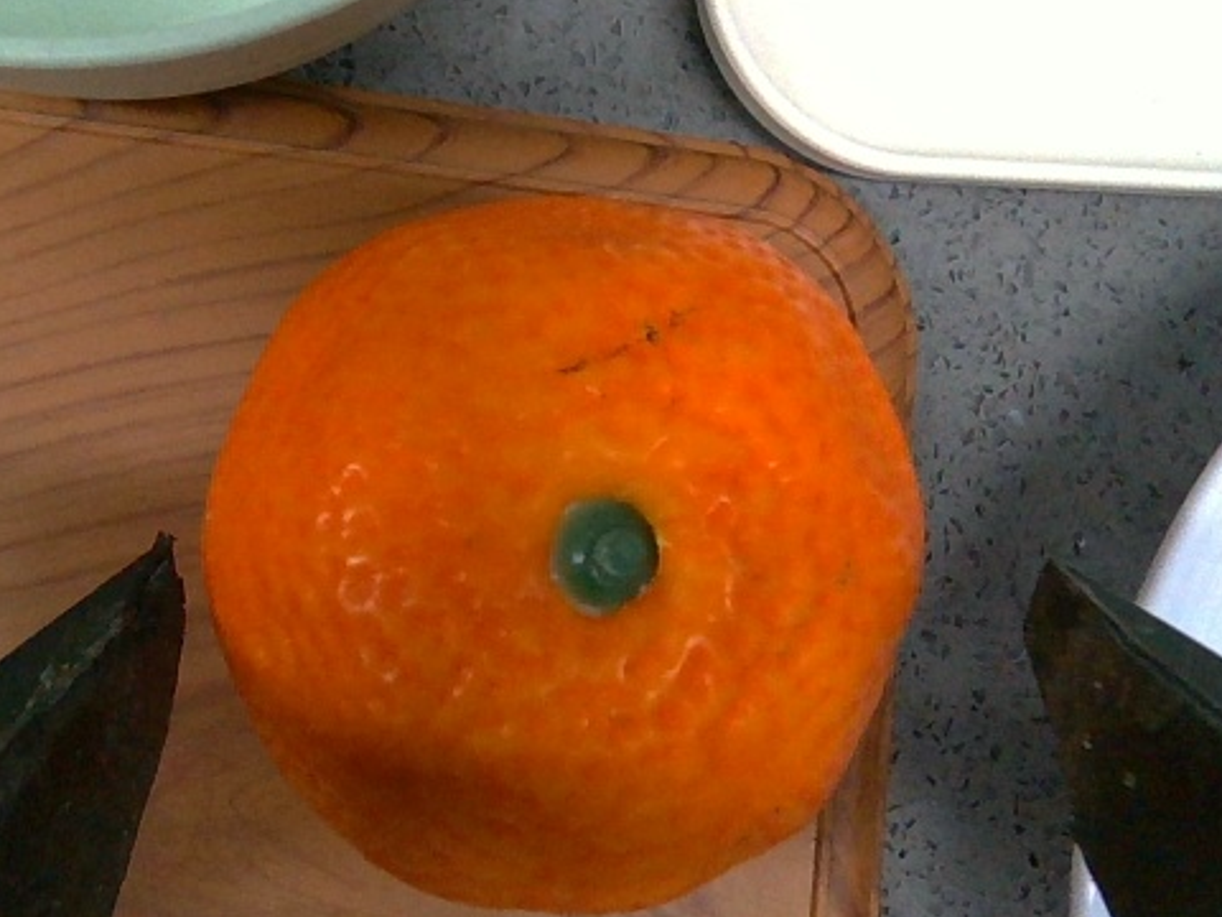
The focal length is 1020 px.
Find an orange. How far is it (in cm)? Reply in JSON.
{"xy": [556, 548], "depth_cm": 7.9}
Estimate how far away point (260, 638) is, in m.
0.09
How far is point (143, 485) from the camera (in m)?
0.14
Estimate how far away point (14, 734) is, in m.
0.07
